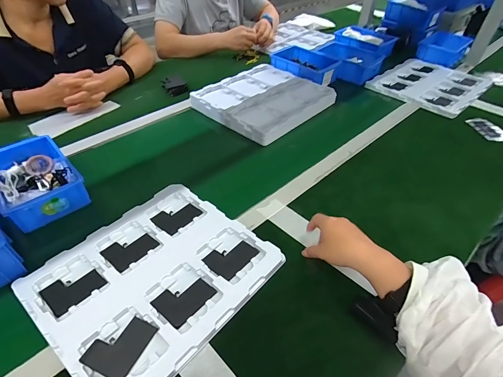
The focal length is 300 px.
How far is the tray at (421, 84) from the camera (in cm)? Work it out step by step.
Edge pixels: (365, 87), (491, 82)
Physical size: about 40.6 cm
Apparent size = sqrt((491 - 365)^2 + (87 - 82)^2) = 126 px
Depth = focal length * physical size / apparent size = 300 * 40.6 / 126 = 96.7 cm
